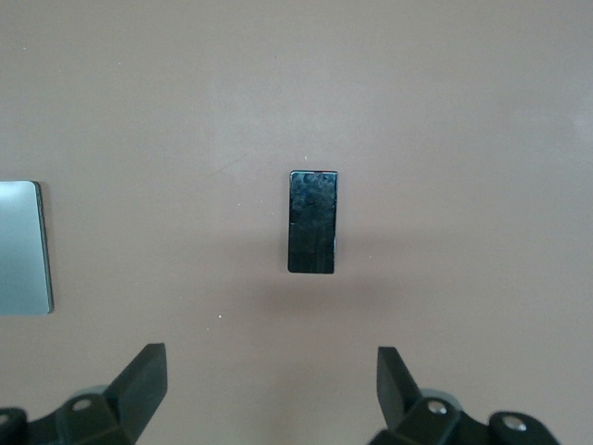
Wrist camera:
Quick sanity check: the point at (232,96) more than 27 cm out from the camera? (Y/N)
=> Y
What's the depth to the point at (26,88) in centimeters?
=> around 52.5 cm
From the point at (232,96), how far is the point at (361,200) in centimeters?
=> around 24.7 cm
How far does the camera sit from the point at (361,200) in centimeters?
=> around 54.7 cm
From where this photo was taken, how far away is the point at (502,220) in centimeters?
=> around 54.9 cm
